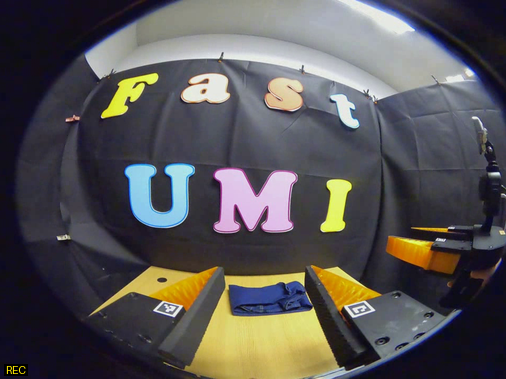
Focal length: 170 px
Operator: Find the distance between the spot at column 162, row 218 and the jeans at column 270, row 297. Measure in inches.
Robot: 23.7
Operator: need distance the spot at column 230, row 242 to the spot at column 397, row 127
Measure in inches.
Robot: 47.2
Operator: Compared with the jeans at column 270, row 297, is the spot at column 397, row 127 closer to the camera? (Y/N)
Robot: N
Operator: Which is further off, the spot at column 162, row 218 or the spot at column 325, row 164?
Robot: spot at column 325, row 164
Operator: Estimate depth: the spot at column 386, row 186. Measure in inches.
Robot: 30.2
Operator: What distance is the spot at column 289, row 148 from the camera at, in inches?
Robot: 28.5
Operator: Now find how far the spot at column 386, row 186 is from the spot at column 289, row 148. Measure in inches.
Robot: 25.7
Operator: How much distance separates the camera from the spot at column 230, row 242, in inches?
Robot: 28.1
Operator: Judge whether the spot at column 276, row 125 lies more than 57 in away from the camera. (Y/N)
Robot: N
